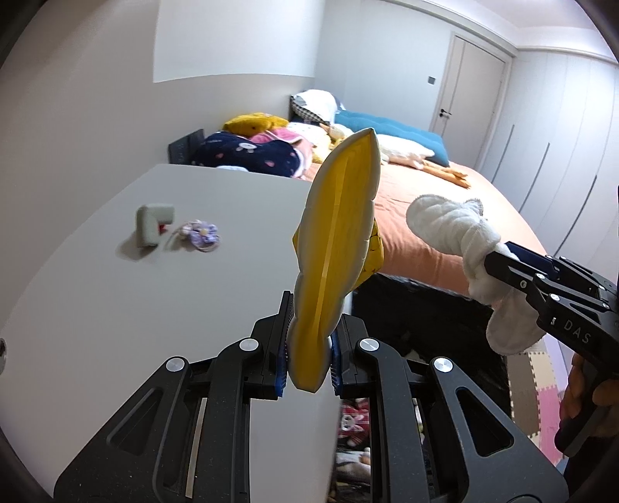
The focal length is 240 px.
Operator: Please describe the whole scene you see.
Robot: I'm in a bedroom with pale walls, a light-coloured table on the left and a bed with peach bedding piled with pillows and soft things. My black gripper is holding a yellow item with pale edges, and on the right a second black gripper, held by a person's hand, has a fluffy white item. A black-lined container with assorted things in it sits beside the table, and there's a closed door at the back.
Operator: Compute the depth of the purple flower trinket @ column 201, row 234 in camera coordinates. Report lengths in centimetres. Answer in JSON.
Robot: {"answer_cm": 30.0}
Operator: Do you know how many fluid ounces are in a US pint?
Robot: 16 fluid ounces
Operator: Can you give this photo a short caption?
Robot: Tidying up in a bedroom
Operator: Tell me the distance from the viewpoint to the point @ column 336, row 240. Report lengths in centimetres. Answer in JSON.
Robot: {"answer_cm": 7.4}
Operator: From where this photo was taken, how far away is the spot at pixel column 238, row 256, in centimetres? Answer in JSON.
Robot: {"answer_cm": 29.9}
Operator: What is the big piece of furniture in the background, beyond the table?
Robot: A bed
